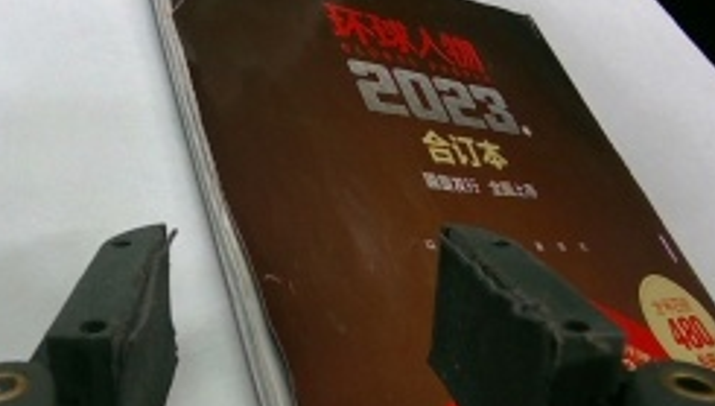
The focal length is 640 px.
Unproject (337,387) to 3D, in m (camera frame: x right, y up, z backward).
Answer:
(-0.005, -0.040, -0.139)

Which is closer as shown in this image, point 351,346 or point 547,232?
point 351,346

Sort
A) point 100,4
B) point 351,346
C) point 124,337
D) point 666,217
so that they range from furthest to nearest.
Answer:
point 666,217 > point 100,4 > point 351,346 > point 124,337

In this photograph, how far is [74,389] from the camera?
0.07 meters

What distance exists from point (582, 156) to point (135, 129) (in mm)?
197

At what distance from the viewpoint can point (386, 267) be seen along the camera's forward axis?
0.17m

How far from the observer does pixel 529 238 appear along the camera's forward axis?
22.4 cm

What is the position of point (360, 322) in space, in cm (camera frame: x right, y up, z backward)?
(0.0, -2.9, -15.5)

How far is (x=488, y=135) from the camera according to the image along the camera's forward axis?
0.25 meters

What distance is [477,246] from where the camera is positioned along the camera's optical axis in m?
0.10

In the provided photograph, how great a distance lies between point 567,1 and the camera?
1.337 ft

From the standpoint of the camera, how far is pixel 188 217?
5.82 inches

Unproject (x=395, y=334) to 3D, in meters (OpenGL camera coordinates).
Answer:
(0.009, -0.033, -0.160)

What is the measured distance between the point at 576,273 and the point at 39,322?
17.7 cm

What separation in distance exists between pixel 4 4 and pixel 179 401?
11.0cm

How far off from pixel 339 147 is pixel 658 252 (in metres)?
0.15

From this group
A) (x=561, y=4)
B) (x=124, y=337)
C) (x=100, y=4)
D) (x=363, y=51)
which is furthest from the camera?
(x=561, y=4)

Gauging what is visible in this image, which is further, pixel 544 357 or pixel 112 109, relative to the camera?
pixel 112 109

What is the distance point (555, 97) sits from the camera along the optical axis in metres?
0.30

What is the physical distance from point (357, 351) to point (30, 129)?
9.1cm

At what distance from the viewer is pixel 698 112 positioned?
1.390 ft

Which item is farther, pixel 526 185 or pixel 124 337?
pixel 526 185

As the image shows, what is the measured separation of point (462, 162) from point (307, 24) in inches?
2.78
